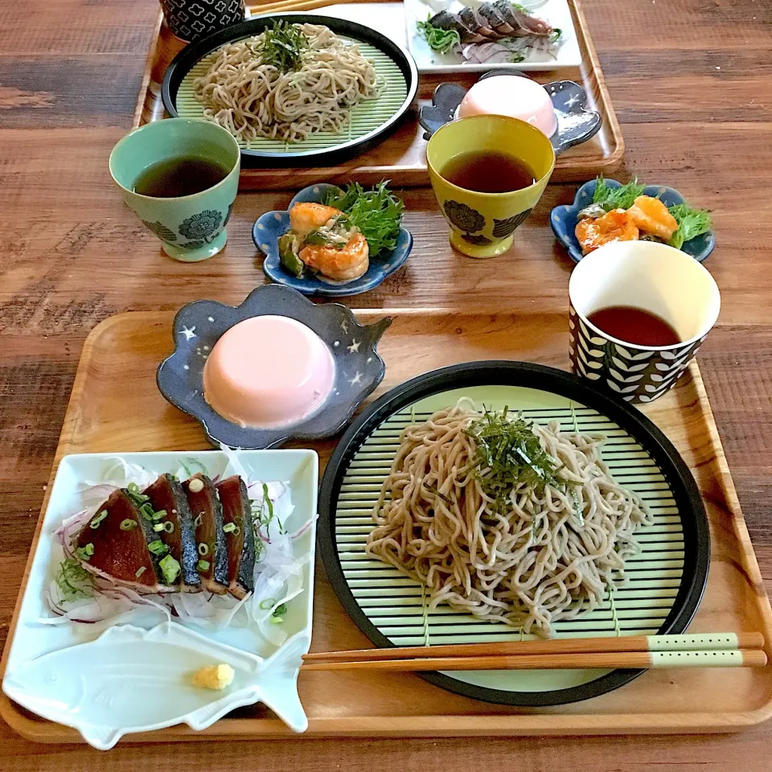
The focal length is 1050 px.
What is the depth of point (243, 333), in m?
0.619
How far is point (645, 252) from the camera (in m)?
0.611
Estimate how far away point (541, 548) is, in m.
0.545
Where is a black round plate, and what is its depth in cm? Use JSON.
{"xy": [566, 390], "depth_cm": 61.7}
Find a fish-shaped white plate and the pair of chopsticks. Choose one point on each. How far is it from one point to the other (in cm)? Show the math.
Fish-shaped white plate: pixel (153, 682), depth ≈ 50.6 cm
Pair of chopsticks: pixel (556, 655), depth ≈ 49.7 cm
Difference across the image ≈ 19.4 cm
Depth difference = 50.6 - 49.7 = 0.9 cm
Distance = √(difference across the image² + depth difference²) = √(19.4² + 0.9²) = 19.4 cm
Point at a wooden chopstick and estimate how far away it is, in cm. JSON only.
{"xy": [554, 646], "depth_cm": 50.0}
